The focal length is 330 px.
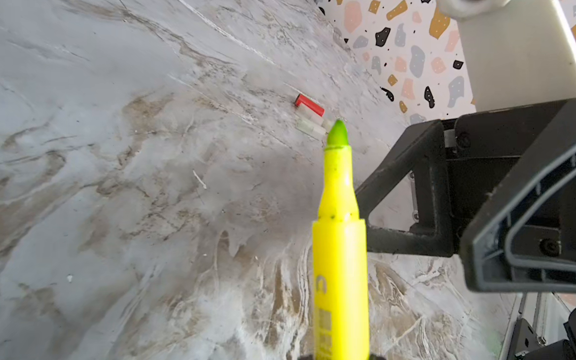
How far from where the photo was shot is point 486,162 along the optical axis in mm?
146

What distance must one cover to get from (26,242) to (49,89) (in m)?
0.12

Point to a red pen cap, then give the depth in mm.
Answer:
(309, 104), 439 mm

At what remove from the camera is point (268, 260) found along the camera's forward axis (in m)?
0.28

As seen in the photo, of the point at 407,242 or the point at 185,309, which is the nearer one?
the point at 407,242

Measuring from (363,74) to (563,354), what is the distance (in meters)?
0.54

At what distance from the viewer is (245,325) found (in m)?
0.24

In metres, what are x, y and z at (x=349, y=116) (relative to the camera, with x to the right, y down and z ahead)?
(0.099, -0.092, 0.514)

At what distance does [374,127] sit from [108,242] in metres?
0.42

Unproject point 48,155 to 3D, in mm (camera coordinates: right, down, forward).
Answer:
(-148, -14, 244)

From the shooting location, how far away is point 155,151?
0.29m

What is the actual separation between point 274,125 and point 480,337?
0.34 m

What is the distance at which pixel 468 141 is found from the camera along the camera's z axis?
149mm

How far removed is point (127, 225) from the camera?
240 mm

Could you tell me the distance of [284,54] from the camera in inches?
20.32

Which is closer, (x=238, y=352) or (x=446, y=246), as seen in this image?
(x=446, y=246)

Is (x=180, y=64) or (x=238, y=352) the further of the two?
(x=180, y=64)

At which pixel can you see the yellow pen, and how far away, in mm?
(340, 270), 84 mm

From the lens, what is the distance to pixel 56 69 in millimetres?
287
